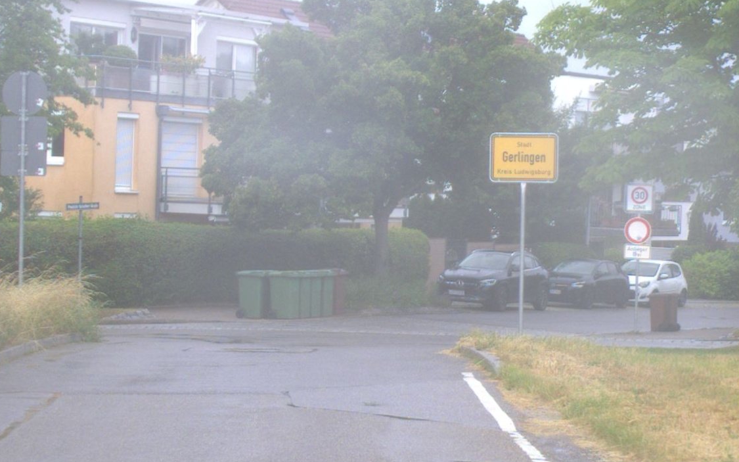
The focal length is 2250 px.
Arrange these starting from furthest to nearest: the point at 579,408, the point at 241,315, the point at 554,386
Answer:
1. the point at 241,315
2. the point at 554,386
3. the point at 579,408

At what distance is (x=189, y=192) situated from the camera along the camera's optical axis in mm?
62943

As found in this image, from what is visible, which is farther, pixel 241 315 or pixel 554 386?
pixel 241 315

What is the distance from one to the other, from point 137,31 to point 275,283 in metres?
18.2

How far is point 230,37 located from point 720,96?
41864 millimetres

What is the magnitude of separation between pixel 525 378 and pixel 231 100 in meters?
45.1

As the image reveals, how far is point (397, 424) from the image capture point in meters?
16.5

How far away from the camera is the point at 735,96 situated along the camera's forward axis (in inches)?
1158

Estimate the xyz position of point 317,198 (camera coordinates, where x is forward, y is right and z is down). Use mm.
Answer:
(52358, -1200, -753)

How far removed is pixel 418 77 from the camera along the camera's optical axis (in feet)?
170

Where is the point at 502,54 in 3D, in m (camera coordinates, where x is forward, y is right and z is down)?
(55.77, 3.29, -4.34)

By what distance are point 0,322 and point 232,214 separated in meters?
40.6

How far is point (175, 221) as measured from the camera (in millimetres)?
55383

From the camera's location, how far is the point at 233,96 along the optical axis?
6542cm

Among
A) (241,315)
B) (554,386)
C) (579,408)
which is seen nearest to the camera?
(579,408)

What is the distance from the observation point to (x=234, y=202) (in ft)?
204

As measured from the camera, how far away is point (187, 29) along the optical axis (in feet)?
224

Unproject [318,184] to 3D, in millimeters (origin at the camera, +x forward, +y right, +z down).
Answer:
(51978, -1168, -1077)

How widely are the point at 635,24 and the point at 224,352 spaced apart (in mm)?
8723

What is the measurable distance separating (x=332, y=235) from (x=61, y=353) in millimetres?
33581

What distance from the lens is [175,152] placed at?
207ft
